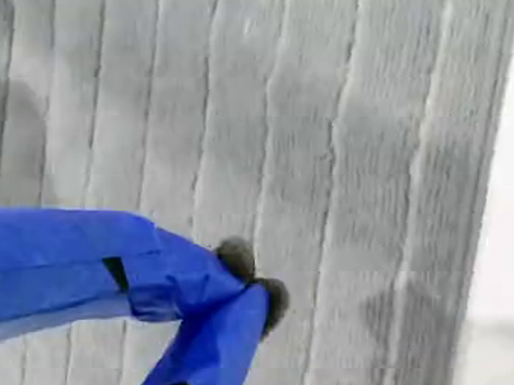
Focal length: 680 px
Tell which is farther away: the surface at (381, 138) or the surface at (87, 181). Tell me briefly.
The surface at (87, 181), I'd say.
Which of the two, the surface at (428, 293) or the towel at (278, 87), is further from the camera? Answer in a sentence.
That would be the towel at (278, 87).
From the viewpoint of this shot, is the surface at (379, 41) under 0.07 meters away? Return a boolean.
False
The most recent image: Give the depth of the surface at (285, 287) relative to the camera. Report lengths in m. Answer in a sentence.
The surface at (285, 287) sits about 0.196 meters away.
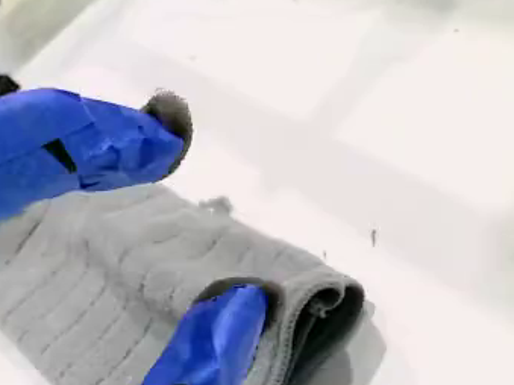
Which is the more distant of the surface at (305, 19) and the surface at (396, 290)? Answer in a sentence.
The surface at (305, 19) is the farther one.
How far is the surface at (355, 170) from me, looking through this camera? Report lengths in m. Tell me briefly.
Estimated at 0.283 meters.
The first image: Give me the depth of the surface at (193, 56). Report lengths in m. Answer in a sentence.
It's about 0.215 meters away.
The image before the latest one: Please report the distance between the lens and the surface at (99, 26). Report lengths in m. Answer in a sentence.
It's roughly 0.240 meters from the lens.
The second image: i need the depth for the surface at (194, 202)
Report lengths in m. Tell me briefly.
Estimated at 0.342 meters.
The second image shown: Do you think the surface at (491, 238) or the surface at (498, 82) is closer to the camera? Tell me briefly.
The surface at (491, 238).
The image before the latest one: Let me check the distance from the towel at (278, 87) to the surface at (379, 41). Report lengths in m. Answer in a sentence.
I'd say 0.034 meters.
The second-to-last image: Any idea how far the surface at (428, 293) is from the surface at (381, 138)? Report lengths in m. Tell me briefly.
Straight line: 0.041 meters.
